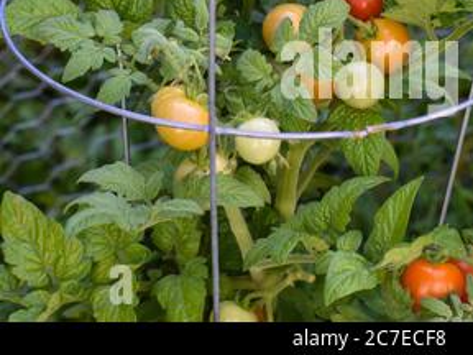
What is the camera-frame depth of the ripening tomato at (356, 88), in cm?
116.4
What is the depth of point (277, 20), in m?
1.20
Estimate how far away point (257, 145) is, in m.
1.14
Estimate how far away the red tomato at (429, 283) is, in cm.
116.6
